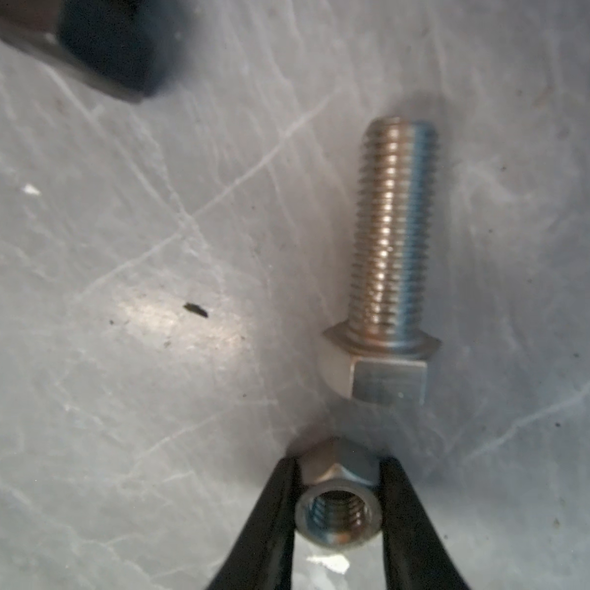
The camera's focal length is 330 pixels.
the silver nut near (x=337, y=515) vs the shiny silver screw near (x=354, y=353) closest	The shiny silver screw
